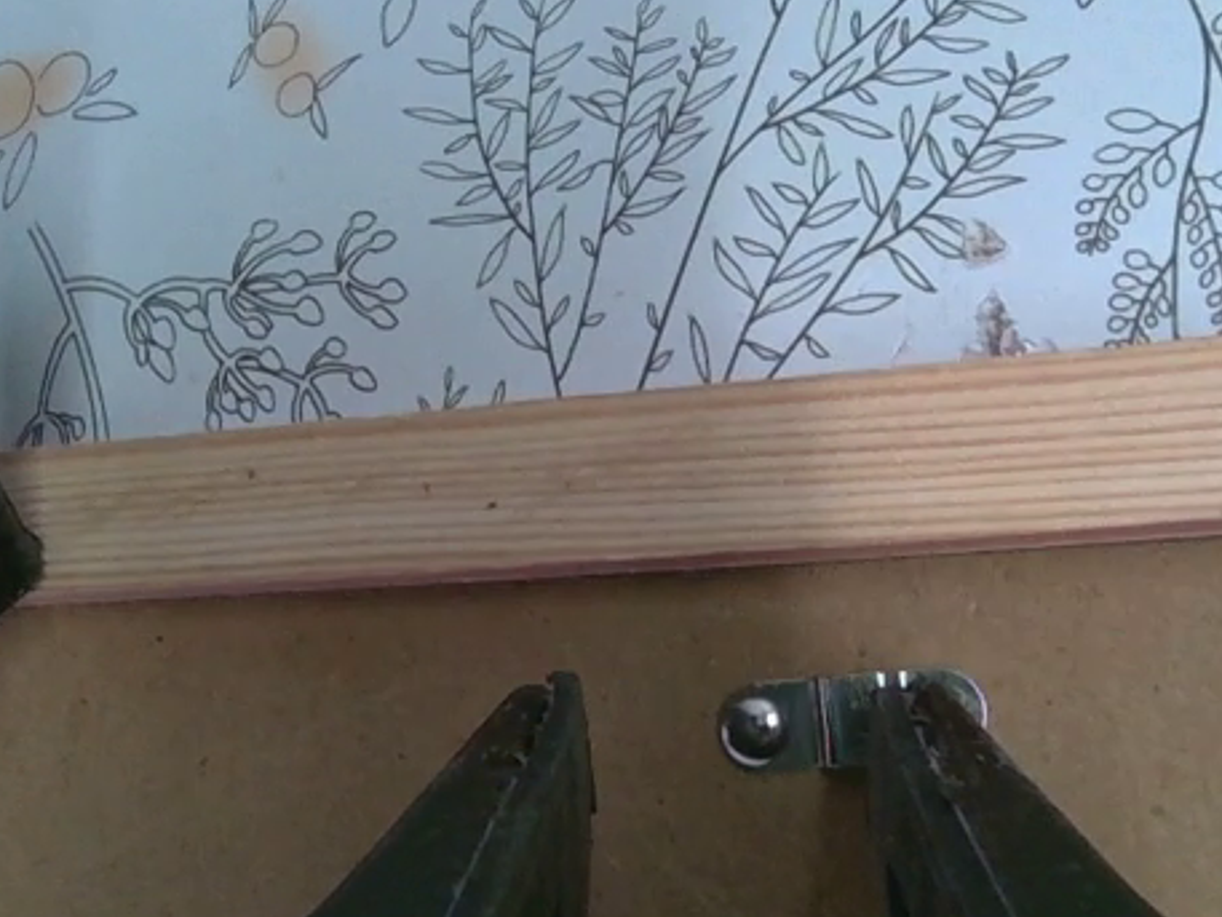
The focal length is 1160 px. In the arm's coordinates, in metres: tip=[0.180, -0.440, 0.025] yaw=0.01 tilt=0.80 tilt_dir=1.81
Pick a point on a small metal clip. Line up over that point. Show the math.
Small metal clip: at (795, 723)
Where the gripper would land: (758, 749)
Error right in the picture ≈ 0.004 m
Error up in the picture ≈ 0.002 m
Picture right, in the arm's axes = (cos(yaw), sin(yaw)) = (cos(0.01), sin(0.01)) = (1.000, 0.010)
Picture up, in the arm's axes = (-sin(yaw), cos(yaw)) = (-0.010, 1.000)
Move = error right · picture right + error up · picture up = 0.004 · (1.000, 0.010) + 0.002 · (-0.010, 1.000) = (0.004, 0.002) m
Target = tip + move = (0.180, -0.440) + (0.004, 0.002) = (0.184, -0.438) m
Distance to move = √(0.004² + 0.002²) = 0.004 m
Lined up before moving (within 0.02 m)? 0.004 < 0.02, so yes
